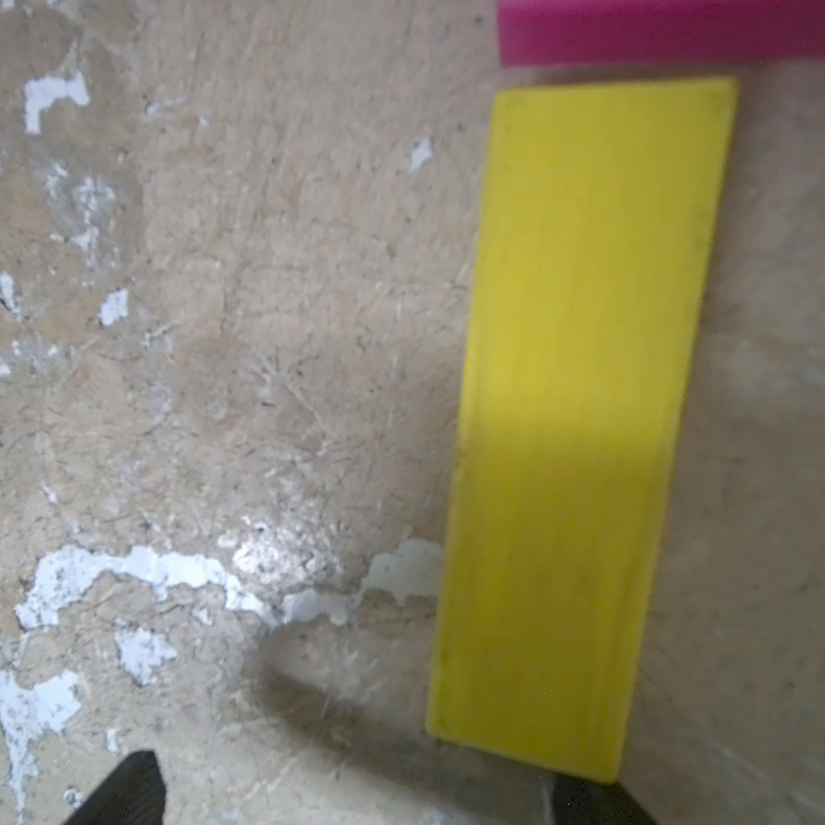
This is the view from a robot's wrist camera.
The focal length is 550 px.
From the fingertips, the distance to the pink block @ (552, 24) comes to eleven centimetres.
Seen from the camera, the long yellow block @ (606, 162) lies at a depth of seven centimetres.
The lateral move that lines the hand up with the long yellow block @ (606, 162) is three centimetres to the right.
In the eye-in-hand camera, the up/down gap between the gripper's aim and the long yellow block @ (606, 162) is nine centimetres up.
